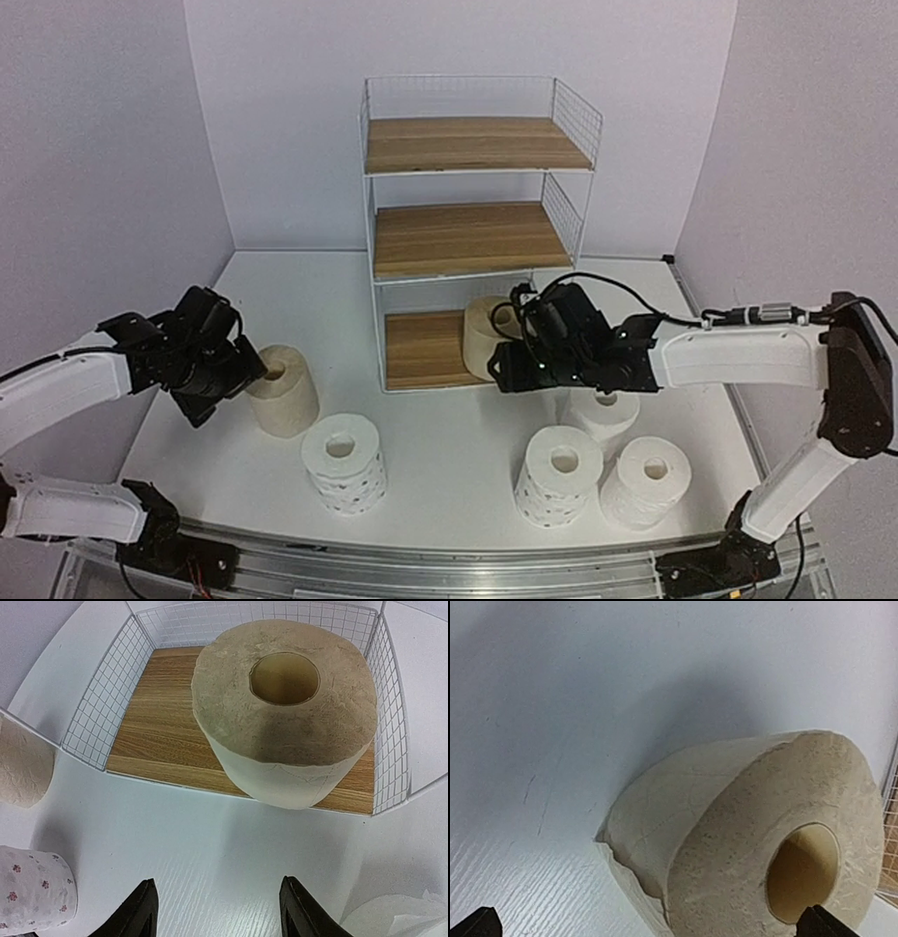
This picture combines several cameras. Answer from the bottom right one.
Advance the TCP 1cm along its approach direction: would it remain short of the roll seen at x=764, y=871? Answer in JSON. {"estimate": true}
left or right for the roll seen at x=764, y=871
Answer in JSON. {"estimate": "right"}
